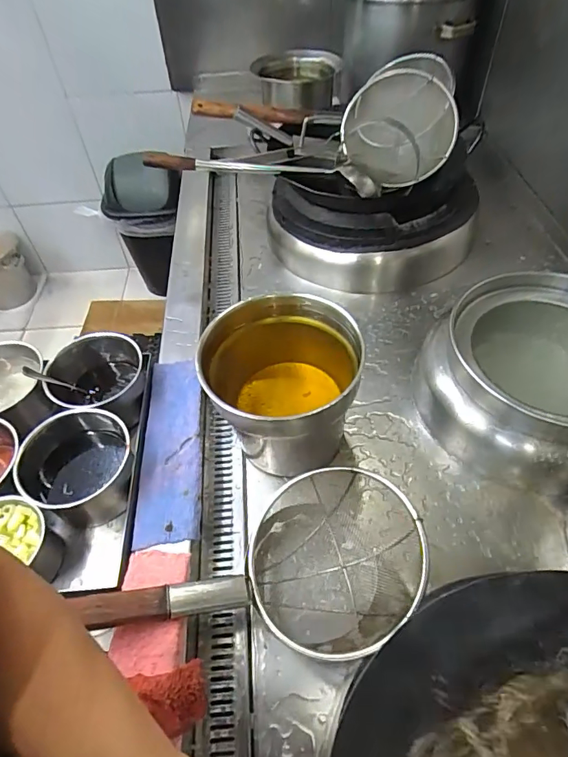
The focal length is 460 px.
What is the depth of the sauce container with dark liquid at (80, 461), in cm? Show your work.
Endpoints: (78, 408), (77, 528)
Physical size ≈ 18.0 cm
Size in pixels = √((78 − 77)² + (528 − 408)²) = 120 px
Depth = focal length × physical size ÷ size in pixels = 460 × 18.0 ÷ 120 = 69.0 cm
